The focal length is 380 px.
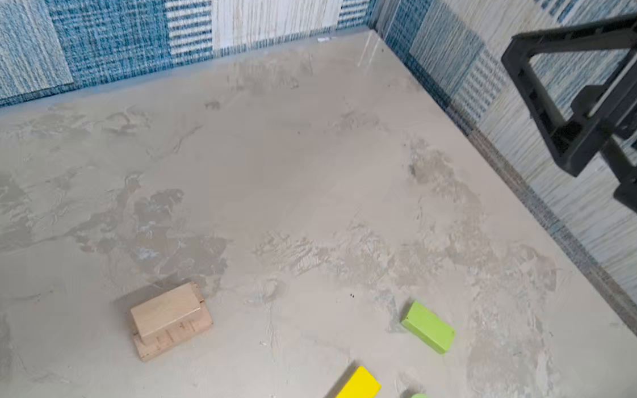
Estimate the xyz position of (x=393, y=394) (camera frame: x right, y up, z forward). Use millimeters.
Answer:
(83, -205, 408)

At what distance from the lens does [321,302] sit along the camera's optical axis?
44.7 cm

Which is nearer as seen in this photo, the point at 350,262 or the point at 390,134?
the point at 350,262

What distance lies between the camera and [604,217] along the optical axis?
0.59m

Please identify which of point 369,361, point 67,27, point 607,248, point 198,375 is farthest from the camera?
point 607,248

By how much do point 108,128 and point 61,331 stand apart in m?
0.25

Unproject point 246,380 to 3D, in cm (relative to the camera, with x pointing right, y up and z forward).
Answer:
(-7.6, -17.7, 38.1)

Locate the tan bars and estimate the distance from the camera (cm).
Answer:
(172, 319), 35.5 cm

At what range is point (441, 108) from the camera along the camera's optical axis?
2.543 feet

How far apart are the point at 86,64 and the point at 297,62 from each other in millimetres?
315

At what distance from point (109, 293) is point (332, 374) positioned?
0.828 feet

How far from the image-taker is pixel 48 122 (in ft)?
1.62

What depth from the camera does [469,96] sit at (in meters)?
0.72

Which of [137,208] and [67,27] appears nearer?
[137,208]

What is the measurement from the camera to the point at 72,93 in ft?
1.75

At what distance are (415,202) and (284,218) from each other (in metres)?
0.20

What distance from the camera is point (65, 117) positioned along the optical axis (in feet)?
1.65

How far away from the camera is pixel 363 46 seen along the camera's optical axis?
745 mm
